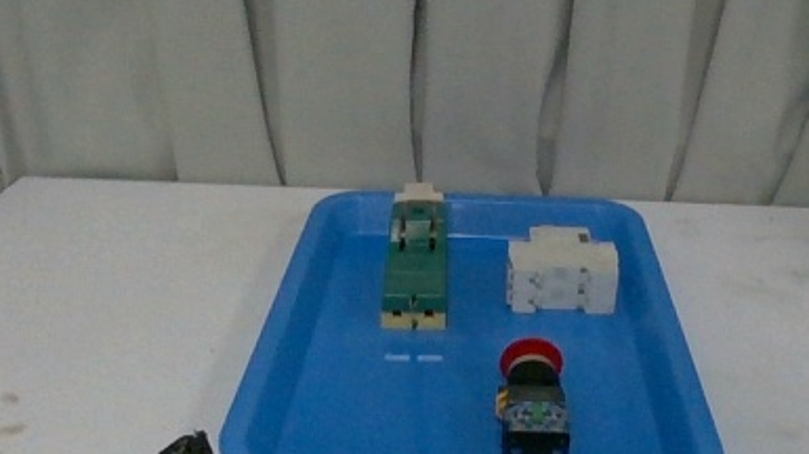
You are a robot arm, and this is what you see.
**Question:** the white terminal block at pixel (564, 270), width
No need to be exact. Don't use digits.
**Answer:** Seven centimetres

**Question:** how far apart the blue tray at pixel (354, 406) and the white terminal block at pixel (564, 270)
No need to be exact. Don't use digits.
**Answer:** Seventeen centimetres

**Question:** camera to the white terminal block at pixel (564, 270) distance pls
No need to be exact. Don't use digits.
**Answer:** Fifty-eight centimetres

